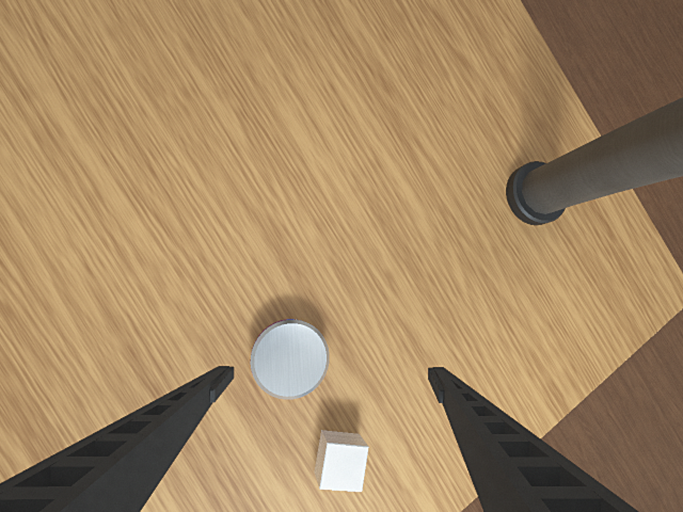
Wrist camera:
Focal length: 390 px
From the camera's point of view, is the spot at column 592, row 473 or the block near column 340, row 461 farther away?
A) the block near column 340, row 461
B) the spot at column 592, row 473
B)
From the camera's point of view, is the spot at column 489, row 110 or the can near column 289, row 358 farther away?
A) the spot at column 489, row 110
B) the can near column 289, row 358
A)
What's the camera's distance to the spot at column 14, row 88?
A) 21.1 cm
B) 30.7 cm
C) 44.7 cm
C)
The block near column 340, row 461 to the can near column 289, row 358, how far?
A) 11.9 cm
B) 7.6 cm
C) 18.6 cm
A)
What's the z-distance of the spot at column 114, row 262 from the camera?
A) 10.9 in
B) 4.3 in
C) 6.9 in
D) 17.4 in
D)
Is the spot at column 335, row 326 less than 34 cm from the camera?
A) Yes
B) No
B)
